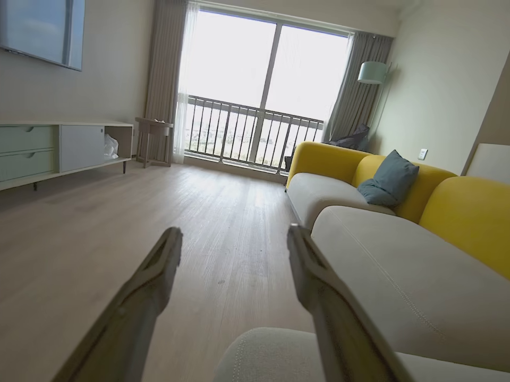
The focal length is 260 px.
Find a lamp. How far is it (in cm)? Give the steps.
Location: (373, 69)
Endpoints: (360, 70), (386, 75)
Apparent span = sqrt((386 - 360)^2 + (75 - 70)^2) = 26 px
Physical span ≈ 28.4 cm
Depth = focal length * physical span / apparent span = 260 * 28.4 / 26 = 284.0 cm
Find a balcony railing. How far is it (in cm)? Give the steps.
Location: (250, 136)
Endpoints: (246, 164), (257, 107)
Apparent span = sqrt((257 - 246)^2 + (164 - 107)^2) = 58 px
Physical span ≈ 75.6 cm
Depth = focal length * physical span / apparent span = 260 * 75.6 / 58 = 338.9 cm
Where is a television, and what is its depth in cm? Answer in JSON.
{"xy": [33, 28], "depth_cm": 158.6}
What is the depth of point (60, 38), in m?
1.79
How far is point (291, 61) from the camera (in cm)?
328.1
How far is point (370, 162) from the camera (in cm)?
228.0
